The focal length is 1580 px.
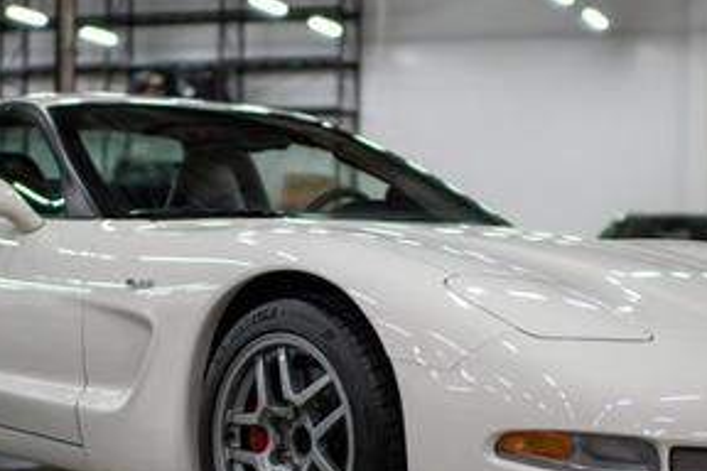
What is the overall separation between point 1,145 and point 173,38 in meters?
24.9

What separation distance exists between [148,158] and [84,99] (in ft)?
1.14

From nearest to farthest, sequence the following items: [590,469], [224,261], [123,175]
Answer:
[590,469] → [224,261] → [123,175]

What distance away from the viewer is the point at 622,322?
3233mm

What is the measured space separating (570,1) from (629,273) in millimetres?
20400

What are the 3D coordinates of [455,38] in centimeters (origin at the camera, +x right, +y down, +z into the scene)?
(173, -336, 2705)

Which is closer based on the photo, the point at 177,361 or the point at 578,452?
the point at 578,452

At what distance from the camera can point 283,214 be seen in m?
4.28

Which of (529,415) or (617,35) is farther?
(617,35)

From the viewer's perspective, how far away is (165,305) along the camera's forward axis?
3.75m

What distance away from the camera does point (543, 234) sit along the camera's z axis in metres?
4.12

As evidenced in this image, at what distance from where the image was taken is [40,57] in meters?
30.1

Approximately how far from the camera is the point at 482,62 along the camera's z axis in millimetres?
26817

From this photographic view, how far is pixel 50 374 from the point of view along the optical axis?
404 cm

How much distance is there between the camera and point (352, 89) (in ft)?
91.4

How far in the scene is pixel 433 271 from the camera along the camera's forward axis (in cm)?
335

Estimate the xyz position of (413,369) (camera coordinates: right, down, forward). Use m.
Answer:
(0.12, 0.27, 3.21)

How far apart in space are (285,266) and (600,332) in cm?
74

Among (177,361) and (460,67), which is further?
(460,67)

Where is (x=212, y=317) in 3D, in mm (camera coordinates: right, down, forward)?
(-330, 192, 3681)

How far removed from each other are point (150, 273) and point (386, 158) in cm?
125

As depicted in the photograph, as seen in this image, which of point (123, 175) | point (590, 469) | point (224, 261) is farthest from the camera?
point (123, 175)

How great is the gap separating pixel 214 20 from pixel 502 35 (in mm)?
5400
